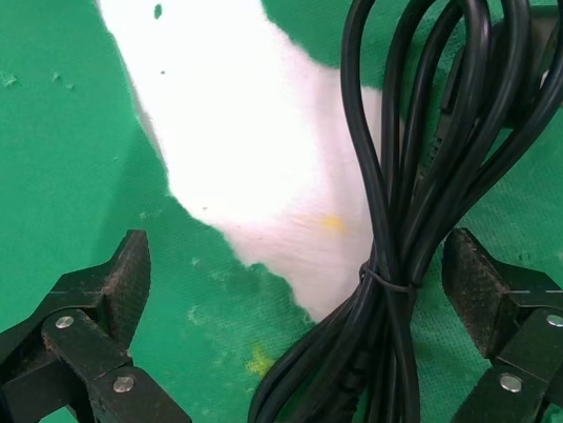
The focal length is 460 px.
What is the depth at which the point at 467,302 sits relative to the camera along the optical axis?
5.34 inches

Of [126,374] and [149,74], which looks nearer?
[126,374]

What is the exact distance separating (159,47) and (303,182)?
78mm

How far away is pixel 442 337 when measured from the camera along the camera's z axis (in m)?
0.162

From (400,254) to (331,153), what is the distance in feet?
0.159

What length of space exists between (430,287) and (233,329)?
8.0 centimetres

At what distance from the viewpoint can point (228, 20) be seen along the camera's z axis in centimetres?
17.1

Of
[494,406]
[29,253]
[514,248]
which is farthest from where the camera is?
[29,253]

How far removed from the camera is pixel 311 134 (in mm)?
170

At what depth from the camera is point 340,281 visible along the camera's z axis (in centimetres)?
17.4

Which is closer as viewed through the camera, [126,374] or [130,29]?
[126,374]

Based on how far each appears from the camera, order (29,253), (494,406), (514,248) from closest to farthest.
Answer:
(494,406) < (514,248) < (29,253)

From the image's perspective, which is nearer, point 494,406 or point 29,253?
point 494,406

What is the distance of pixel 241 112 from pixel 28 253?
120 millimetres

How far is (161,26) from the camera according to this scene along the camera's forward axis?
0.178 metres

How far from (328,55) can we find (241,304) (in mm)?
102

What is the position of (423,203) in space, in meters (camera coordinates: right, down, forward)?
(0.041, -0.002, 0.133)

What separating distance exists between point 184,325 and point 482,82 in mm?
145

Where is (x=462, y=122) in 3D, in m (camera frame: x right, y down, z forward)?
(0.047, -0.023, 0.121)

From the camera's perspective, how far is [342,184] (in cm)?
16.9

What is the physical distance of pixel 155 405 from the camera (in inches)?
3.22

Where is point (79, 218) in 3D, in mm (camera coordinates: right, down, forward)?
(-89, 3, 197)

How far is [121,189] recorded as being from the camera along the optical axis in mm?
191
